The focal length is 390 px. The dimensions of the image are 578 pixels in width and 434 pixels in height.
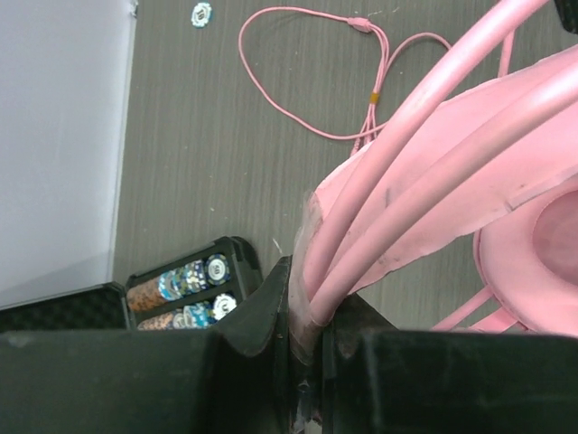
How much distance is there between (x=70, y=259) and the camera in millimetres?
656

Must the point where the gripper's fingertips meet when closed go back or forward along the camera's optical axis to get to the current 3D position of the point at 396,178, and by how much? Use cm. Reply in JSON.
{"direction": "back", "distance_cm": 5.2}

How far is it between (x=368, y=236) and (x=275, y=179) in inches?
17.60

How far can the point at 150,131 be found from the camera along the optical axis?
0.657m

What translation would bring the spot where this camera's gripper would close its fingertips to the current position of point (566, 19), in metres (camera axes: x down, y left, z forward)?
(-0.101, -0.110, 0.006)

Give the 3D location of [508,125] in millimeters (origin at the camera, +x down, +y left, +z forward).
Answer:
(-18, -42, 72)

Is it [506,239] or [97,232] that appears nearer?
[506,239]

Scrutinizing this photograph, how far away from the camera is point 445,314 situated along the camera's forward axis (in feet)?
1.338

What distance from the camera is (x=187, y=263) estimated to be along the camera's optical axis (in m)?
0.528

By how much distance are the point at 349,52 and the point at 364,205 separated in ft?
1.429

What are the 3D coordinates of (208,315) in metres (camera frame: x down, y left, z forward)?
(0.126, 0.103, 0.508)

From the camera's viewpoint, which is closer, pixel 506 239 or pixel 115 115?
pixel 506 239

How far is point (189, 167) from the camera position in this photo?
23.97 inches

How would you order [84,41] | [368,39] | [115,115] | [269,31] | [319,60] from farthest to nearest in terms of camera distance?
[115,115], [84,41], [269,31], [319,60], [368,39]

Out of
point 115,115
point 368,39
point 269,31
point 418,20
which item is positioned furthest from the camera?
point 115,115

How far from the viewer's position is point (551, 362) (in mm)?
31

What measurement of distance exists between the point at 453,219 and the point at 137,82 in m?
0.704

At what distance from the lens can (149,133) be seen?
659 millimetres

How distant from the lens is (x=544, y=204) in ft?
0.562

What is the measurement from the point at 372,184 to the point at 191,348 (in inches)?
2.43

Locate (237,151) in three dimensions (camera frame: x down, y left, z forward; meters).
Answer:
(-0.093, 0.072, 0.562)

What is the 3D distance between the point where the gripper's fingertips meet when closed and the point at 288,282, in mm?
36

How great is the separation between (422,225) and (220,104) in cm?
54.0

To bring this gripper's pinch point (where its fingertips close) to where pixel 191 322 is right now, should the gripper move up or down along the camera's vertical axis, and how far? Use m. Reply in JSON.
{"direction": "down", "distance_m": 0.117}

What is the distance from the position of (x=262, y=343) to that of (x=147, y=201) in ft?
2.050

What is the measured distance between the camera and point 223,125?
1.898 ft

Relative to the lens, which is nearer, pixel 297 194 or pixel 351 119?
pixel 351 119
